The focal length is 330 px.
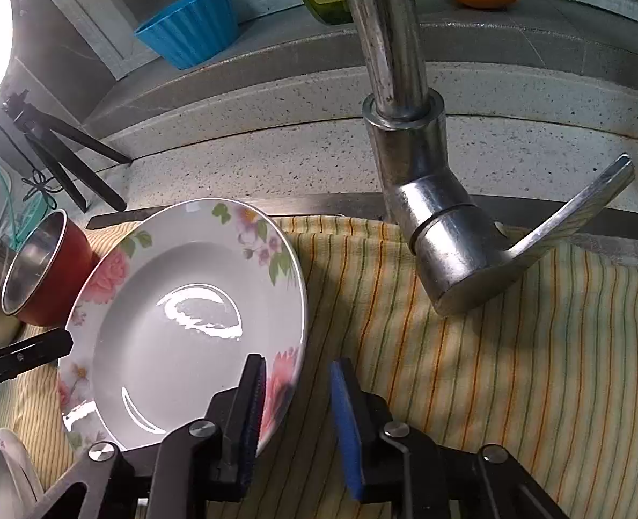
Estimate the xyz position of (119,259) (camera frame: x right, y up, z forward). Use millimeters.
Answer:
(-137, 2, 200)

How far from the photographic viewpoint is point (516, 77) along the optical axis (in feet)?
0.67

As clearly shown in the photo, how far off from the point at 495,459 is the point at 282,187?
0.803ft

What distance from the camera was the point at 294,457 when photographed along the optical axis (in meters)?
0.13

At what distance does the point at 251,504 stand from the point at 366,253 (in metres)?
0.14

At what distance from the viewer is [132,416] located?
0.521 ft

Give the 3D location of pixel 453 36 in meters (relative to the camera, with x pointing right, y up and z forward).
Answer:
(0.106, 0.173, 0.198)

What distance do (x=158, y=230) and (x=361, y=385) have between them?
0.16 meters

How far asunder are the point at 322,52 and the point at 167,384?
27.4 cm

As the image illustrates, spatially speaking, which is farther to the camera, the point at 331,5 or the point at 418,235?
the point at 331,5

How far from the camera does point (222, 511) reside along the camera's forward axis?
0.12 metres

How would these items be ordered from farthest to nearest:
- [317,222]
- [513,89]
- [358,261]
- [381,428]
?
1. [513,89]
2. [317,222]
3. [358,261]
4. [381,428]

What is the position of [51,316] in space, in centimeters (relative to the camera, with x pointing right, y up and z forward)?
(-22.1, -4.3, 20.5)

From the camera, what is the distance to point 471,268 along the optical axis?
110 mm

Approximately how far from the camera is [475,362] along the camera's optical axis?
0.13 metres

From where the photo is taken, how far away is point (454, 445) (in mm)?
115

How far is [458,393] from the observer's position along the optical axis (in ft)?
0.41

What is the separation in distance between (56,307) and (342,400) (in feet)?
0.81

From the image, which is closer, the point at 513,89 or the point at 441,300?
the point at 441,300

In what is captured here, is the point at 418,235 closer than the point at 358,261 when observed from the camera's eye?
Yes

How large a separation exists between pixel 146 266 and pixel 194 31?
22.8 cm

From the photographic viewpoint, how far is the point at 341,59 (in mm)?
243

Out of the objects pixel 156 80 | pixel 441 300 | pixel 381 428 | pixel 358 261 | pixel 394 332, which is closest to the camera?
pixel 381 428
